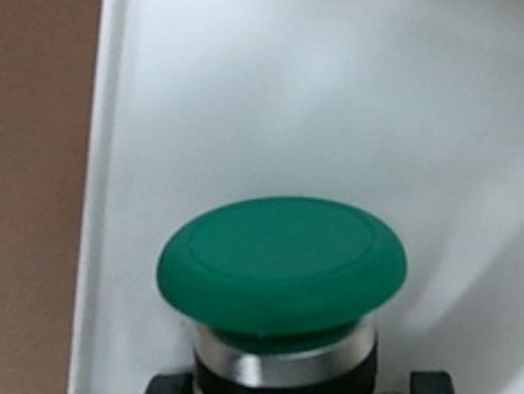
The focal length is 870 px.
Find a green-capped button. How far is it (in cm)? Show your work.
Location: (265, 267)
Edges: (157, 267), (404, 267)
Apparent size = 404 - 157 = 247 px
True size: about 3.7 cm
Distance from the camera = focal length * true size / apparent size = 870 * 3.7 / 247 = 13.0 cm
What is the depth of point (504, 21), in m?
0.140
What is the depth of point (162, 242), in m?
0.147
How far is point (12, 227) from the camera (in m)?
0.240
